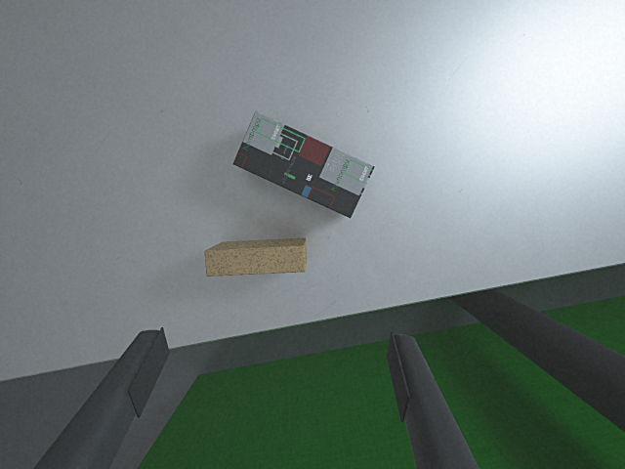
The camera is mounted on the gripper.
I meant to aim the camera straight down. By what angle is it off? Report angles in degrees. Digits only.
6
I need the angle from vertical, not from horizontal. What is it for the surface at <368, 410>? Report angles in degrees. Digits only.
0
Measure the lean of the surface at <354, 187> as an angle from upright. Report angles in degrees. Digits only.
90
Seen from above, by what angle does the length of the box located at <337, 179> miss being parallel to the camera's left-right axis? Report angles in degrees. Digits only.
25
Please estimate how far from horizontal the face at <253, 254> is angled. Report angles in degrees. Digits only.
1
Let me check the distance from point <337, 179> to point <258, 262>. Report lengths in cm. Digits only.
9.6
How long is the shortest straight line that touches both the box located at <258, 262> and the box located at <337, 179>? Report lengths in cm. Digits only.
3.7
